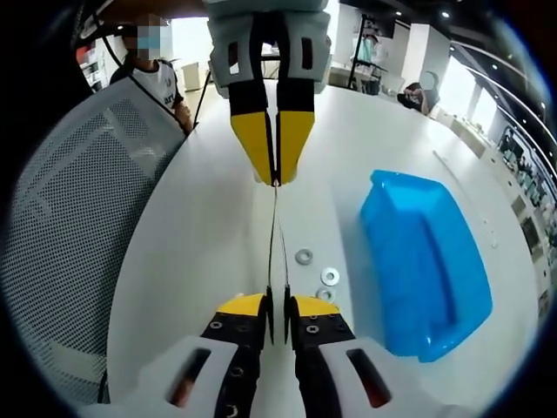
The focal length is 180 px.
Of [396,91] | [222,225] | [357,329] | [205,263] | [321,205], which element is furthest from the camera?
[396,91]

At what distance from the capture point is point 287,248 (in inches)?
6.24

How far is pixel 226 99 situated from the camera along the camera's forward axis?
410mm

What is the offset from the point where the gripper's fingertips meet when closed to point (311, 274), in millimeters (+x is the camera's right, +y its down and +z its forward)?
(21, -11, 19)

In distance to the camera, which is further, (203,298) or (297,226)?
(297,226)

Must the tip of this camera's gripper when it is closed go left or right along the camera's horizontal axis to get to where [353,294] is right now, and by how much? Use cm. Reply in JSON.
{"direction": "right", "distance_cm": 5.7}

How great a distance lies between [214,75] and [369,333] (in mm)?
216

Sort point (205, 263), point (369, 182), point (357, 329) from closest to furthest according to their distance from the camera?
point (357, 329) < point (205, 263) < point (369, 182)

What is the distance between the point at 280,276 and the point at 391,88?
3.584 m

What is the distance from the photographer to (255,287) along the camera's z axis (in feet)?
0.442

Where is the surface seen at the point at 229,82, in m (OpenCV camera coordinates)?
(-0.030, -0.078, 0.087)

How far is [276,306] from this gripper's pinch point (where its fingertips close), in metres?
0.011

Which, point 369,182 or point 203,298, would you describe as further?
point 369,182

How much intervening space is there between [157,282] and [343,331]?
0.147 metres

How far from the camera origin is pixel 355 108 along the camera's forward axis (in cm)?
43.7

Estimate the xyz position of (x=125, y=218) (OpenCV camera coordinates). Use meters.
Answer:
(-0.190, 0.006, 0.167)

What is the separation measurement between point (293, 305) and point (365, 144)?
0.301m

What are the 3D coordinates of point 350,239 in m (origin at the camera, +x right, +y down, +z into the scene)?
(0.068, 0.026, 0.167)

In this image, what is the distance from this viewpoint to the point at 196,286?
130mm

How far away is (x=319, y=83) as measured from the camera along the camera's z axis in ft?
0.295

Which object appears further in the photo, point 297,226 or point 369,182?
point 369,182

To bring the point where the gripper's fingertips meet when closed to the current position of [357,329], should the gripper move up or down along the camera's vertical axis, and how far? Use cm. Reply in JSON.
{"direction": "down", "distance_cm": 3.0}

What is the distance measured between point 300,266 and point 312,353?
0.314 feet

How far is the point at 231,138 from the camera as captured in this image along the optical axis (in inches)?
10.69

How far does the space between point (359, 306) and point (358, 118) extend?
0.417 m

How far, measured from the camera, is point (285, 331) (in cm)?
11.4

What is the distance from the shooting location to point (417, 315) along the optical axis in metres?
0.081
